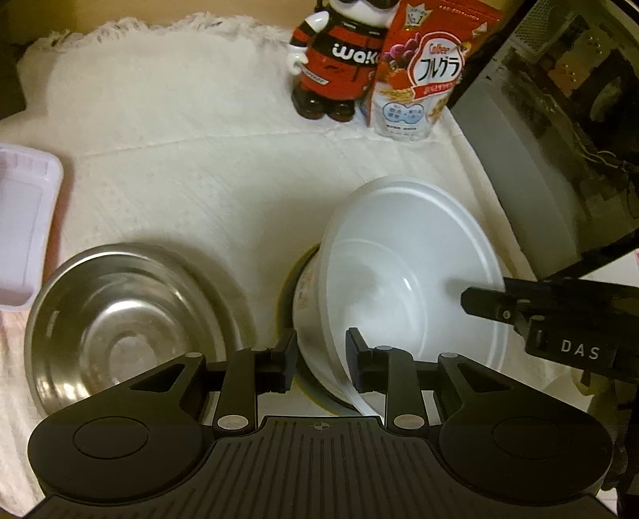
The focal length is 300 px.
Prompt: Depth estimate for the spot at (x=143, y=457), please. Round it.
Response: About 4 cm.

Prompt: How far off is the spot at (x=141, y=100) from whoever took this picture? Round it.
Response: About 28 cm.

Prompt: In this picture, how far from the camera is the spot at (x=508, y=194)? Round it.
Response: About 38 cm.

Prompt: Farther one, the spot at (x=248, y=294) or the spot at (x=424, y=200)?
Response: The spot at (x=248, y=294).

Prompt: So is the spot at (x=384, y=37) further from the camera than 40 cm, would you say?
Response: No.

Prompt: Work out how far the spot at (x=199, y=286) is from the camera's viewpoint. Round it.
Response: About 21 cm.

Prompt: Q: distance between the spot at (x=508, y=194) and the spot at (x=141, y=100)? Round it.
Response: About 51 cm.

